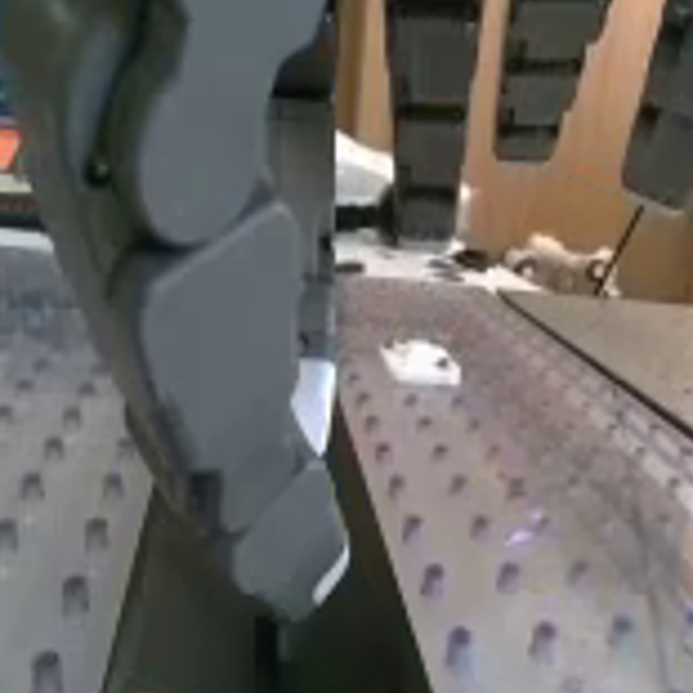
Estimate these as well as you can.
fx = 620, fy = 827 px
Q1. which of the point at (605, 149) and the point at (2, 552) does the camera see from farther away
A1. The point at (605, 149) is more distant.

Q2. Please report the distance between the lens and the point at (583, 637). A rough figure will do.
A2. The depth is 16 centimetres.

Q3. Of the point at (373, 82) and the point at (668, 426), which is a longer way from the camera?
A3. That would be the point at (373, 82).

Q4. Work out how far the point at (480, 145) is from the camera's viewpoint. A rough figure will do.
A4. Depth: 272 centimetres.

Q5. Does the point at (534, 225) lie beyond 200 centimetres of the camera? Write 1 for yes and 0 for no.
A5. 1

